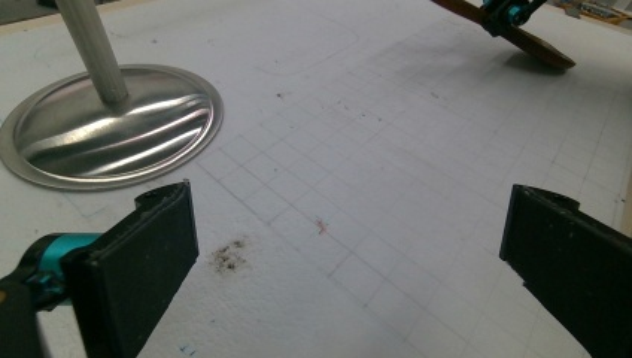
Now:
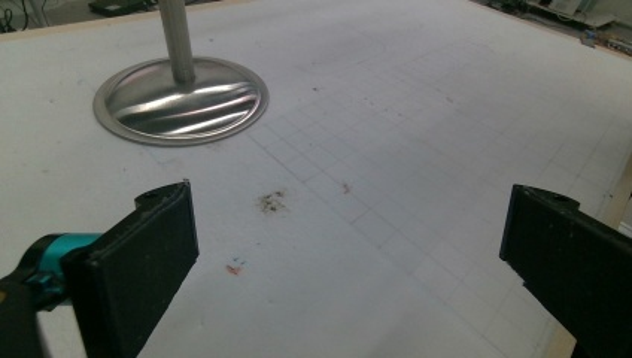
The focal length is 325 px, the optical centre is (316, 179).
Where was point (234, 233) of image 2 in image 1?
[181, 309]
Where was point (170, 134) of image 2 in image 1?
[98, 175]
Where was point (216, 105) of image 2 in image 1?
[157, 128]
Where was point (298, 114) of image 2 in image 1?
[260, 129]
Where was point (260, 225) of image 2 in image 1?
[214, 293]
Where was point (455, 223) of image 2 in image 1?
[454, 258]
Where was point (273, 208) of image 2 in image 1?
[231, 265]
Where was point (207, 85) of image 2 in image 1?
[145, 103]
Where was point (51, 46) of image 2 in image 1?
out of view
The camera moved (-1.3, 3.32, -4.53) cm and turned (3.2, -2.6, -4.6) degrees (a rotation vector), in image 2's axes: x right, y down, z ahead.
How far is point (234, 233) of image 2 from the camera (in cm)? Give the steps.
In image 1: (181, 309)
Lens distortion: small
Corrected for the turn = (181, 309) rotated by (-3.2, 2.6, 4.6) degrees = (184, 317)
Parallax in y = 317 - 233 = 84 px
Pixels from centre = 317 - 179 = 138 px
Depth = (focal length * move down - pixels from centre * move ahead) / parallax = (325 * 3.32 - 138 * (-4.53)) / 84 = (1079 - (-625.14)) / 84 = 1704.14 / 84 = 20.3 cm
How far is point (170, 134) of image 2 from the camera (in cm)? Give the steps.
In image 1: (98, 175)
Lens distortion: small
Corrected for the turn = (98, 175) rotated by (-3.2, 2.6, 4.6) degrees = (119, 177)
Parallax in x = 119 - 170 = -51 px
Pixels from centre = 119 - 316 = -197 px
Depth = (focal length * move right - pixels from centre * move ahead) / parallax = (325 * (-1.3) - (-197) * (-4.53)) / (-51) = (-422.5 - 892.41) / (-51) = -1314.91 / (-51) = 25.8 cm
